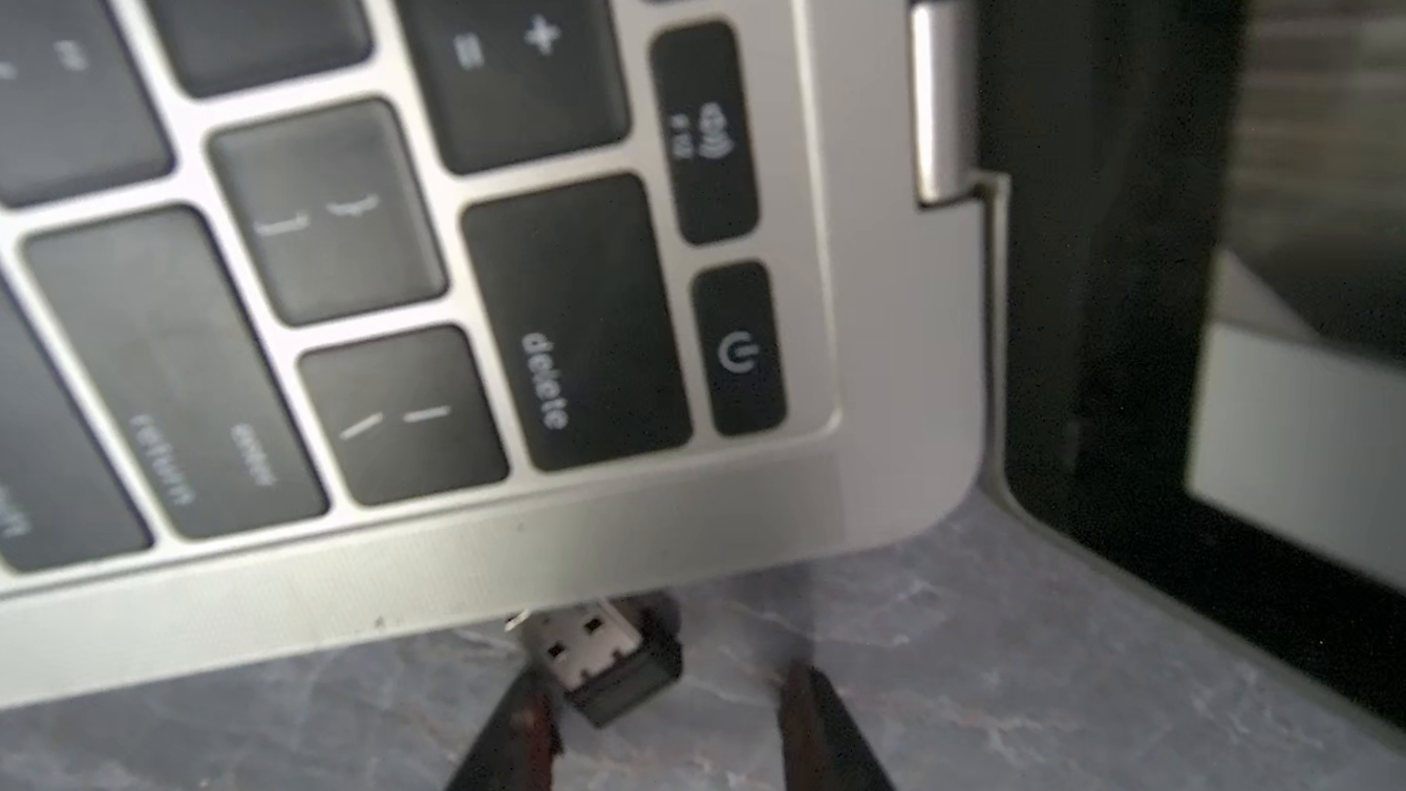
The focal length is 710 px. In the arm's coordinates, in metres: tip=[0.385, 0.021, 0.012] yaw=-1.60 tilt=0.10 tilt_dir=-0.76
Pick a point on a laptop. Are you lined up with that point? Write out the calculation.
Laptop: pixel (393, 169)
Where the gripper would land: (664, 714)
Error right in the image: about -0.024 m
Error up in the image: about 0.071 m
Image right, in the arm's axes = (cos(yaw), sin(yaw)) = (cos(-1.60), sin(-1.60)) = (-0.029, -1.000)
Image up, in the arm's axes = (-sin(yaw), cos(yaw)) = (1.000, -0.029)
Move = error right * image right + error up * image up = -0.024 * (-0.029, -1.000) + 0.071 * (1.000, -0.029) = (0.072, 0.022) m
Target = tip + move = (0.385, 0.021) + (0.072, 0.022) = (0.457, 0.043) m
Length of the move = sqrt(0.072^2 + 0.022^2) = 0.075 m
Lined up (within 0.02 m)? 0.075 >= 0.02, so no
